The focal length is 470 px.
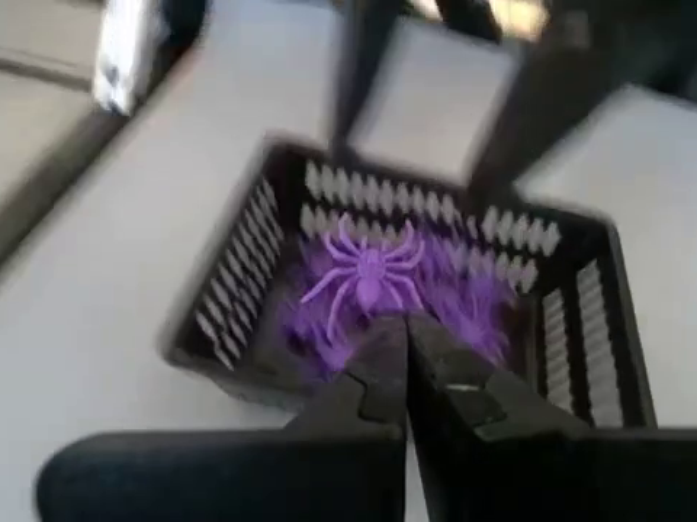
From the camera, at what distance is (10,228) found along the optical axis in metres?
0.214

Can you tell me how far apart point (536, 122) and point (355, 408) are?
7.7 cm

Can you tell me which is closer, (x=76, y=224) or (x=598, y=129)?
(x=76, y=224)

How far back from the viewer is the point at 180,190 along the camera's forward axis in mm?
239

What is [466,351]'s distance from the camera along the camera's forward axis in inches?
3.20

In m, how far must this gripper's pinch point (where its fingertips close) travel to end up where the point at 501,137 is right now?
0.053

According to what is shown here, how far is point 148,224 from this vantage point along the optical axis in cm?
22.4

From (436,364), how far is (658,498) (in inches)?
1.69

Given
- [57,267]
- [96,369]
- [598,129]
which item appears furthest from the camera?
[598,129]

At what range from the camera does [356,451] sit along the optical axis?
1.35 inches

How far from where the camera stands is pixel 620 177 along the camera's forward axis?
28.4cm

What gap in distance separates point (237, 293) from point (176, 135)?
132 mm

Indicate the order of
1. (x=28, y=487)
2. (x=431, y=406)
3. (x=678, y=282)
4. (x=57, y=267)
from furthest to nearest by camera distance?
1. (x=678, y=282)
2. (x=57, y=267)
3. (x=28, y=487)
4. (x=431, y=406)

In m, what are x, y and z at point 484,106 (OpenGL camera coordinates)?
(0.088, 0.101, -0.304)

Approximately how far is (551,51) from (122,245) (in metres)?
0.189

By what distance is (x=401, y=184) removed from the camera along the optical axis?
20.2 cm

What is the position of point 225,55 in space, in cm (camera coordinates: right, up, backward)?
(-8.0, 13.4, -30.6)

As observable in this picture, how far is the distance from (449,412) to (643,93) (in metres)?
0.369

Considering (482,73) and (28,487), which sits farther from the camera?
(482,73)

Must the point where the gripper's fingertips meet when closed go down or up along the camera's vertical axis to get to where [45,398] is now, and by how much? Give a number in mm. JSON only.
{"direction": "down", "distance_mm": 32}

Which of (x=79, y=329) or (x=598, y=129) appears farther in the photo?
(x=598, y=129)

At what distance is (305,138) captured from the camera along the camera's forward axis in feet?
0.884

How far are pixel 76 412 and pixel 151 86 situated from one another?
0.202 m

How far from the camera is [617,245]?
187 millimetres

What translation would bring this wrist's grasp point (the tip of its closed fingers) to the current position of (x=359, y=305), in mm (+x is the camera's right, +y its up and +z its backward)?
(-7, -1, -93)

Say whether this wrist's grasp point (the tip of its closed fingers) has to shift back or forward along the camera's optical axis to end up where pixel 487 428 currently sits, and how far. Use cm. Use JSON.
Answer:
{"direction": "back", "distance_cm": 5.1}

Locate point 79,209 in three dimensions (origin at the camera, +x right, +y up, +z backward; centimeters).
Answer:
(-12.8, 2.4, -22.4)
